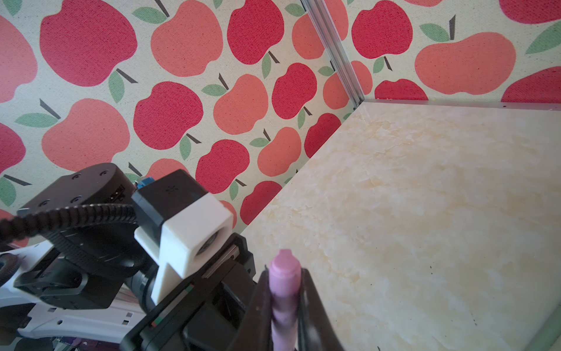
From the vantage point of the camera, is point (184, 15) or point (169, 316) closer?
point (169, 316)

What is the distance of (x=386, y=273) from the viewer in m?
0.343

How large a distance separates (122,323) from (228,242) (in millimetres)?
333

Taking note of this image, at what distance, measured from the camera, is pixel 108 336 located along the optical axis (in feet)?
1.100

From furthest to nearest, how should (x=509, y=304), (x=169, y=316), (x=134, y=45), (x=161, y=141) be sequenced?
(x=161, y=141) → (x=134, y=45) → (x=509, y=304) → (x=169, y=316)

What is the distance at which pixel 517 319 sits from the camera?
0.762 ft

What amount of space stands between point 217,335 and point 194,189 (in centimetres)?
8.8

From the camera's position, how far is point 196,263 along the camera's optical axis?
0.365 ft

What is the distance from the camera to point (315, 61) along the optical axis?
667 millimetres

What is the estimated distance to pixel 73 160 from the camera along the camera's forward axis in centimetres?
49.9

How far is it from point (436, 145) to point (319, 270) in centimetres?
35.9

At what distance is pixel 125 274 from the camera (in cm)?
17.7

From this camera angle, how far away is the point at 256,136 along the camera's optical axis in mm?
662

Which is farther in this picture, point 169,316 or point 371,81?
point 371,81

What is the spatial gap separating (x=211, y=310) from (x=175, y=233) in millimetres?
72

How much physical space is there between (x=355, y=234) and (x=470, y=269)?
0.584 ft

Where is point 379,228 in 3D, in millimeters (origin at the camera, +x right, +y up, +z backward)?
(199, -98, -396)

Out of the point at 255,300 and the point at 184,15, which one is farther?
the point at 184,15

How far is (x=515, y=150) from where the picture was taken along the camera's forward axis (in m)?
0.329

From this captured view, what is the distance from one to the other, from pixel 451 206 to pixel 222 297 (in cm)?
39.2

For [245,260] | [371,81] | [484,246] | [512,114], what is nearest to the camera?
[245,260]

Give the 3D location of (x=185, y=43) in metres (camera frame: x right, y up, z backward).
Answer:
(-0.248, 0.323, -0.504)

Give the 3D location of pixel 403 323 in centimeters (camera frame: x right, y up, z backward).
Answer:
(18.0, -20.1, -29.3)
